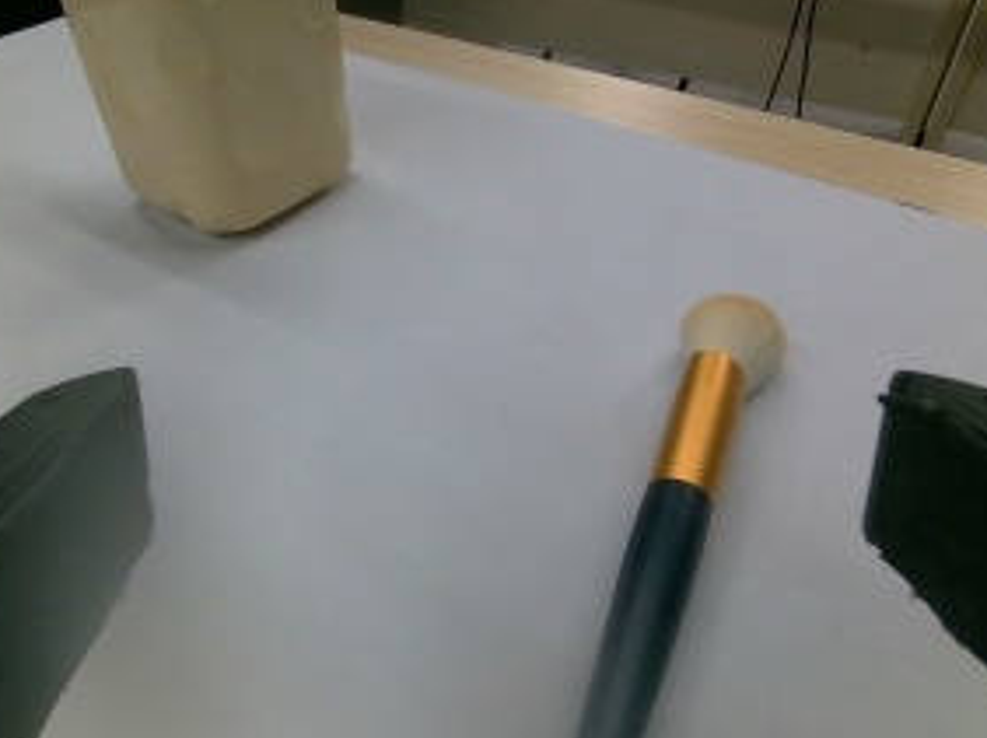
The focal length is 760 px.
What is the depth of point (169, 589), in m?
0.19
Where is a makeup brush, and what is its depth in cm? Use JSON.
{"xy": [733, 330], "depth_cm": 21.8}
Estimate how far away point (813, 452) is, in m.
0.21
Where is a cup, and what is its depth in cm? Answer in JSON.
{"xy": [204, 22], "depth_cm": 25.0}
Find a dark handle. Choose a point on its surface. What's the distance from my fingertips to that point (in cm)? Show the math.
Where the fingertips would meet: pixel (496, 389), depth ≈ 11.2 cm
Dark handle: pixel (656, 575), depth ≈ 17.1 cm
Forward = object depth - fingertip depth = 17.1 - 11.2 = 5.9 cm
Right of the fingertips ≈ 4.1 cm
Down from the fingertips ≈ 4.5 cm
Total distance = √(forward² + right² + down²) = √(5.9² + 4.1² + 4.5²) = 8.5 cm
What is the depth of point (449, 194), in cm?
32.7
